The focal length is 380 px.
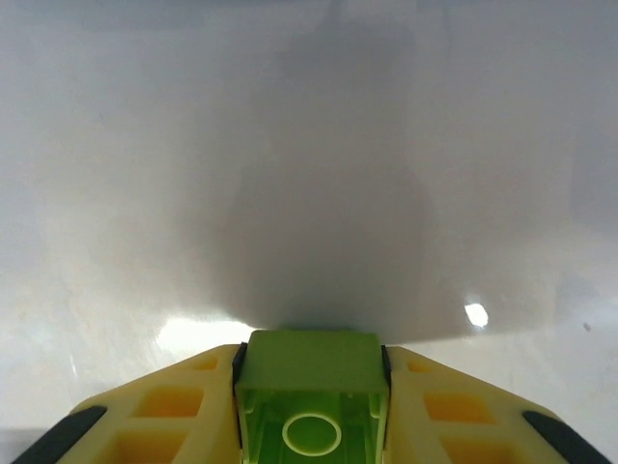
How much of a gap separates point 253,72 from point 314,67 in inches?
0.51

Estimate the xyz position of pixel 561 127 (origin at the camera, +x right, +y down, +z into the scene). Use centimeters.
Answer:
(5.3, -2.2, 7.9)

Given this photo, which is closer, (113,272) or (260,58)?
(260,58)

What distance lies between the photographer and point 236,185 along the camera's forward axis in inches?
3.50

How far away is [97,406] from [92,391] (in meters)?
0.07

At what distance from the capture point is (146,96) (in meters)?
0.08

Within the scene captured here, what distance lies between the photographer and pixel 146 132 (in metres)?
0.09

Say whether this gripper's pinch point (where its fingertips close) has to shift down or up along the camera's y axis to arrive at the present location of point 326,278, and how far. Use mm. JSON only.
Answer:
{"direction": "up", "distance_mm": 22}

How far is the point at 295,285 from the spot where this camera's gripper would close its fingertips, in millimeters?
21

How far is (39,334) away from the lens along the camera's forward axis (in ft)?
0.36

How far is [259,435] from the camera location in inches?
3.33

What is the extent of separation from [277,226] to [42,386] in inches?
3.71

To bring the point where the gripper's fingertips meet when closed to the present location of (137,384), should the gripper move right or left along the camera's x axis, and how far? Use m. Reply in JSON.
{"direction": "left", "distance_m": 0.034}

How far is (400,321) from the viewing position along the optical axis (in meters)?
0.10

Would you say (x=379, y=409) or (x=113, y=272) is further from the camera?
(x=113, y=272)

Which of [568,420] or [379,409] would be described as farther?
[568,420]

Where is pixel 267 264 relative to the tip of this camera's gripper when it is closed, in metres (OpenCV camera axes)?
(-0.011, -0.025, 0.002)

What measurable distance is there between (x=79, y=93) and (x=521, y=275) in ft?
0.36

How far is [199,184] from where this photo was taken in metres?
0.09

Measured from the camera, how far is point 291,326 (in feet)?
0.34

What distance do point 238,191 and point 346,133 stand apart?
2.8 centimetres

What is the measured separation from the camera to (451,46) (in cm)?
7.5

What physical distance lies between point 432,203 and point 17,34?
0.320 ft

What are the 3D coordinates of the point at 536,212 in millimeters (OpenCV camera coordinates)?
(52, -5, 86)

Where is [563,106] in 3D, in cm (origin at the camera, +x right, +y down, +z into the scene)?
(5.3, -2.6, 7.7)
